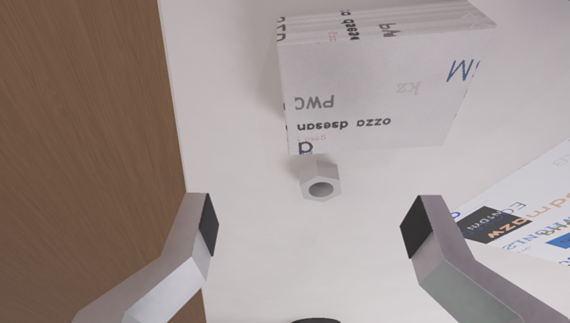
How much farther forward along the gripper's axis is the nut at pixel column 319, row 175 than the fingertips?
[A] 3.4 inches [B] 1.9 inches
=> [B] 1.9 inches
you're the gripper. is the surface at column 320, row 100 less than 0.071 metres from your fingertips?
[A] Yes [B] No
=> [A] Yes
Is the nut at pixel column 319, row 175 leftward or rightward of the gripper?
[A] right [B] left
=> [A] right
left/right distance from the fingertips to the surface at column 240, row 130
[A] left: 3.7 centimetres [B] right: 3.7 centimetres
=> [A] left: 3.7 centimetres
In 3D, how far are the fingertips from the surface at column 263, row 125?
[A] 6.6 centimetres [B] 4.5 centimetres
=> [A] 6.6 centimetres
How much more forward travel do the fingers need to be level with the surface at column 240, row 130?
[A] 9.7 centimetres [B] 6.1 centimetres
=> [B] 6.1 centimetres
